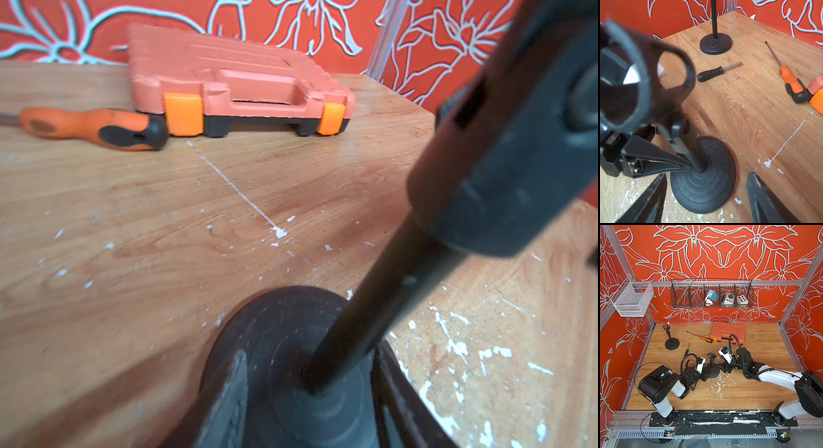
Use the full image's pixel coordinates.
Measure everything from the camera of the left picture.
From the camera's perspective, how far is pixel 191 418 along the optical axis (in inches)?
2.57

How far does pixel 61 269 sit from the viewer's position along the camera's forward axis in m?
0.159

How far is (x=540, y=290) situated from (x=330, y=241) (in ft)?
0.728

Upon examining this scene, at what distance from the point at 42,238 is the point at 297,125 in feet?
0.901

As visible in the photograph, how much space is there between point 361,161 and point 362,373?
26.9cm

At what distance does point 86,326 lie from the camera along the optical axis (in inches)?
5.61

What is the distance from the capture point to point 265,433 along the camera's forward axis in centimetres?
11.0

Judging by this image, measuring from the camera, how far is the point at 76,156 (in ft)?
0.746

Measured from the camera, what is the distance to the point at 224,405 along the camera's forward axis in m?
0.071

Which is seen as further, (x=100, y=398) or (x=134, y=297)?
(x=134, y=297)

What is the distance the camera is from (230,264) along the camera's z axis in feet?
0.616

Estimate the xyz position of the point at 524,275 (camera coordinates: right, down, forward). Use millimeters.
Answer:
(239, 50, 258)

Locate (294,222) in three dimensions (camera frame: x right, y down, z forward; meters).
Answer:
(-0.004, -0.002, 0.233)

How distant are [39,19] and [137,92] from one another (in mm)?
235

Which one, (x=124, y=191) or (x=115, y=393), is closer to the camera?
(x=115, y=393)

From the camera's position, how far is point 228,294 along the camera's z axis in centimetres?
17.2

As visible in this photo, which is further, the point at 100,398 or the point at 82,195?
the point at 82,195
